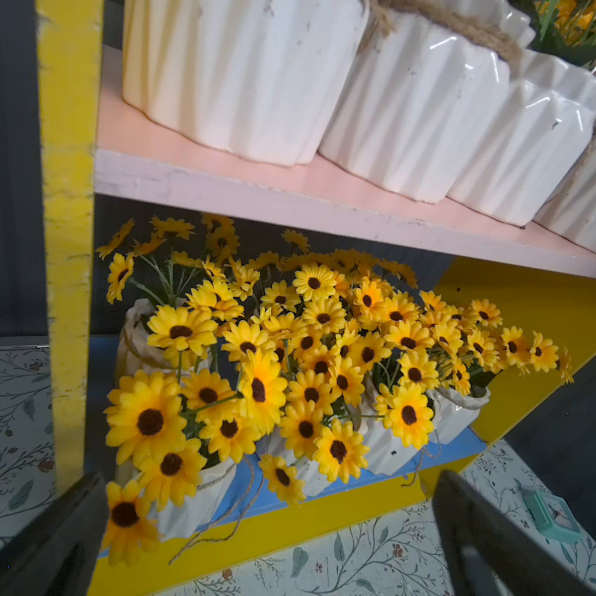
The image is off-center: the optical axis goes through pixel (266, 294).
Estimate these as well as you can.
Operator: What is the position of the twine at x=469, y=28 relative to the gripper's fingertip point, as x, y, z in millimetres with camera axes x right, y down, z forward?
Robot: (83, -156, 43)
